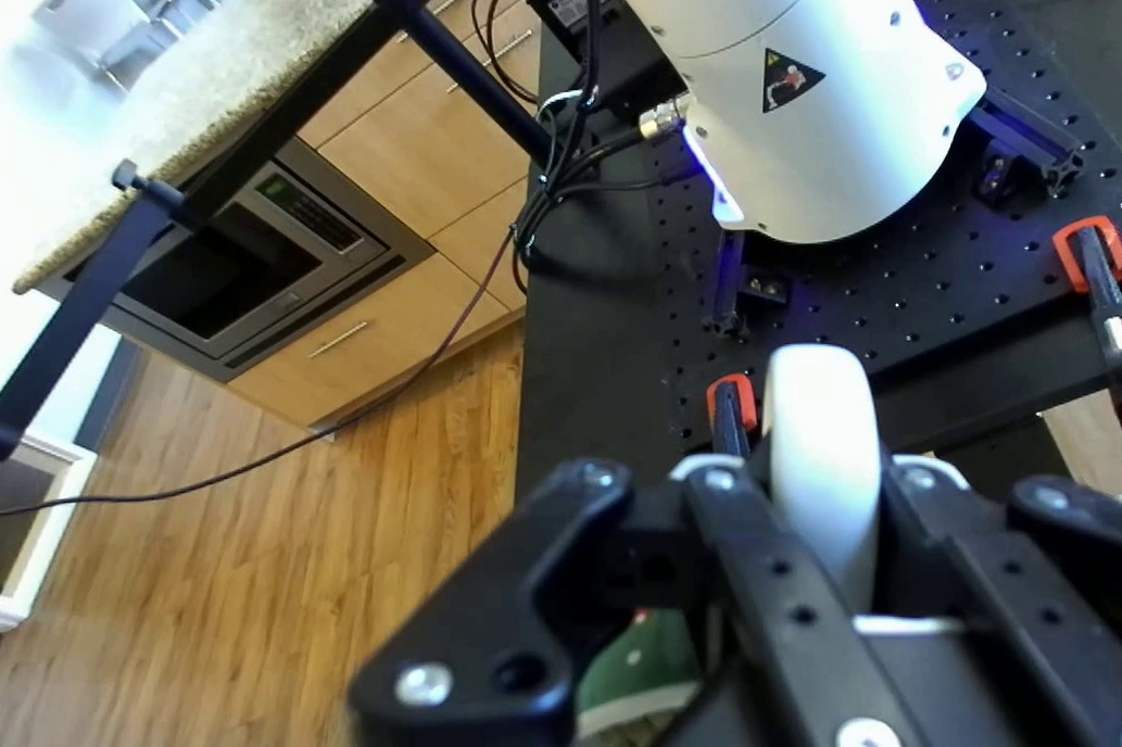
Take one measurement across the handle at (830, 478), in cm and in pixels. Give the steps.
Real size ≈ 1.8 cm
Edges: (770, 478), (881, 478)
Size in the image = 881 − 770 = 111 px
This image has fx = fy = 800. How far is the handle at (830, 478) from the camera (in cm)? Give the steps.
Distance from the camera = focal length × real size / size in the image = 800 × 1.8 / 111 = 13.0 cm
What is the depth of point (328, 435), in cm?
237.9
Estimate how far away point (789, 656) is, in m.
0.082
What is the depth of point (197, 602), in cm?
228.6
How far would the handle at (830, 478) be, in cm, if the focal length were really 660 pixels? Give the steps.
Distance from the camera = focal length × real size / size in the image = 660 × 1.8 / 111 = 10.7 cm
